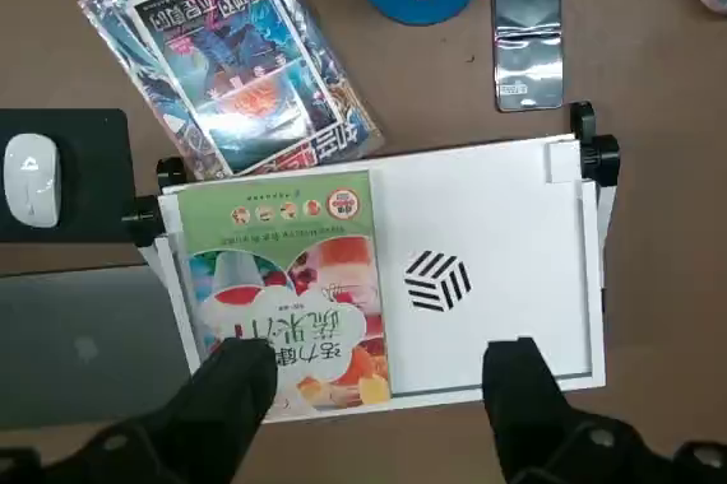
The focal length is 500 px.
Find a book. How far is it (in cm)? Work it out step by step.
Pixel: (282, 256)
Edge pixels: (191, 306), (377, 288)
Apparent size = sqrt((377 - 191)**2 + (306 - 288)**2) = 187 px
Physical size ~ 18.7 cm
Distance from the camera = focal length * physical size / apparent size = 500 * 18.7 / 187 = 50.0 cm
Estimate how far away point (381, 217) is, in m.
0.474
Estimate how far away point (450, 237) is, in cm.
47.9
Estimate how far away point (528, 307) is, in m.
0.494
